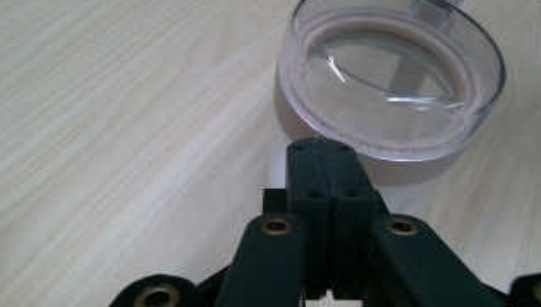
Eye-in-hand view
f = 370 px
1. Which one is farther, camera-wise: pixel (361, 216) or pixel (425, 215)?
pixel (425, 215)
2. Tell me the distance between pixel (425, 215) and pixel (361, 216). Roughly is fine. Say it as you would aloud.
fifteen centimetres
3. Depth to pixel (449, 263), please. Roughly is fine. Say it as you would aloud.
six centimetres
4. Tell me how far into the scene pixel (437, 252) sits, measured from the camera. Roughly is fine. Say it as you would aloud.
six centimetres
5. How far away from the viewer does pixel (36, 0) sit? Roughly is fine. Say it as you would aloud.
thirty centimetres
6. Order pixel (21, 258) and pixel (320, 126) by distance to the camera: which is closest?
pixel (320, 126)
7. How far off is pixel (21, 258) from pixel (449, 263)? Roughly is fine. Say it as you would aloud.
twenty centimetres
8. how far between pixel (320, 126) and pixel (437, 252)
Roughly is fine. Say it as you would aloud.
six centimetres
